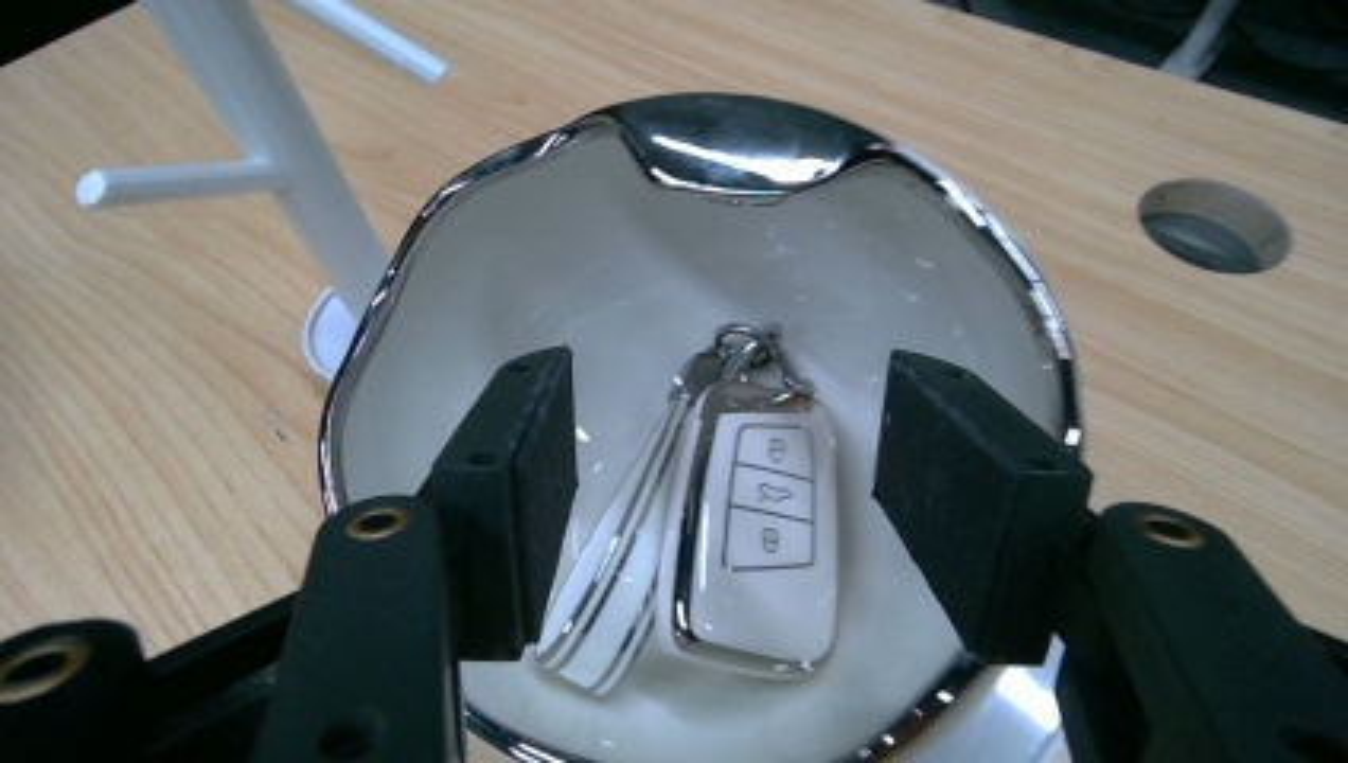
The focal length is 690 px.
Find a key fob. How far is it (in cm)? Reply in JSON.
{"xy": [745, 592], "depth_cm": 14.1}
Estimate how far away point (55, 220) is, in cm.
30.1
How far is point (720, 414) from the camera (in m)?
0.160
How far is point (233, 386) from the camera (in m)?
0.243
